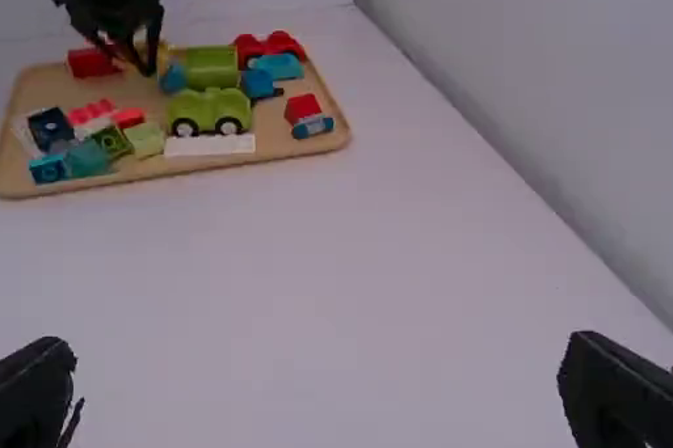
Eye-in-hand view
Does the left half of the photo contain more or less of the green car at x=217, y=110 than the right half?
more

Which way should the green car slide to get closer to the centre of the photo, right or left?
right

